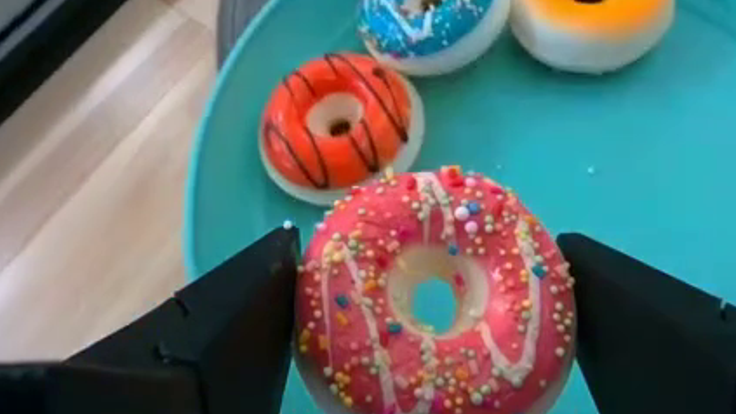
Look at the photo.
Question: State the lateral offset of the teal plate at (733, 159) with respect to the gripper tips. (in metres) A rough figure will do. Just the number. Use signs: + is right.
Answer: 0.09

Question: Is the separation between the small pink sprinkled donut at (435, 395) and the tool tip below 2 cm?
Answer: No.

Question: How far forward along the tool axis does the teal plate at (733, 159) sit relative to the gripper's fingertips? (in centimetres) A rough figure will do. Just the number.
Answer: 5

